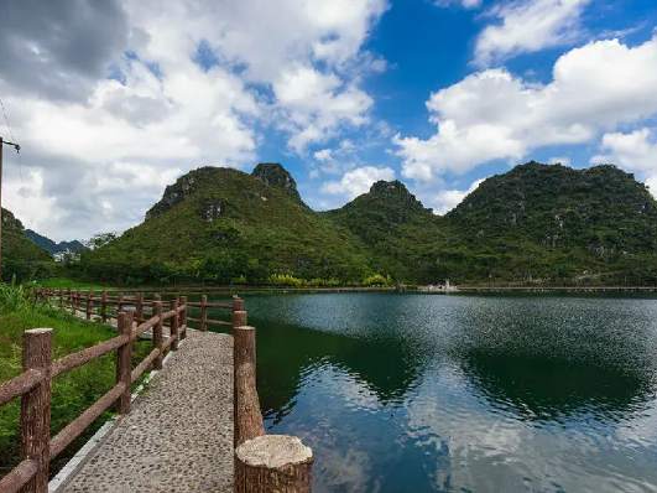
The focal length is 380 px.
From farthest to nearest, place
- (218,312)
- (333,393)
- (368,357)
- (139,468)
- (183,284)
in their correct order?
(183,284), (218,312), (368,357), (333,393), (139,468)

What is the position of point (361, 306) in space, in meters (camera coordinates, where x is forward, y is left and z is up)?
(48.04, -4.03, -7.61)

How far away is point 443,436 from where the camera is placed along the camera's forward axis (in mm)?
10856

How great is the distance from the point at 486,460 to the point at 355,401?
173 inches

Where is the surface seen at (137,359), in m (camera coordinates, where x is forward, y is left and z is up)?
(10.52, 5.52, -3.29)

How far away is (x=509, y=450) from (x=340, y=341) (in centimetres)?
1415

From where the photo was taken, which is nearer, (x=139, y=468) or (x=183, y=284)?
(x=139, y=468)

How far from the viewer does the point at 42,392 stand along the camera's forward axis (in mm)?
3225

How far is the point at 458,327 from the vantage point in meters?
31.2

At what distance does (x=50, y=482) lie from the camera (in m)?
4.04

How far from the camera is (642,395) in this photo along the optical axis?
15.7 meters

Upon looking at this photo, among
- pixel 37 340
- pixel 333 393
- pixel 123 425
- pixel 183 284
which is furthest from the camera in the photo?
pixel 183 284

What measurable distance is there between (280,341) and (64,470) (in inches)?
721

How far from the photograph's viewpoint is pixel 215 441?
554 cm

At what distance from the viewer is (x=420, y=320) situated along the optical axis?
35.3 meters

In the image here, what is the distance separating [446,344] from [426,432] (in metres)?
13.7

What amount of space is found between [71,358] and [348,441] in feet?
25.7

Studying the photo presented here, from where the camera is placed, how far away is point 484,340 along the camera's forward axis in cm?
2608

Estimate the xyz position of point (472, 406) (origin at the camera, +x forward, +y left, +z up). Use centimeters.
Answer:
(1346, -488, -554)

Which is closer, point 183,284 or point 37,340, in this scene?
point 37,340

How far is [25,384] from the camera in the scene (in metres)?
2.97

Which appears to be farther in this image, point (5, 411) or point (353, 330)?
point (353, 330)

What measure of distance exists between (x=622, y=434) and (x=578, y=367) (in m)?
8.65
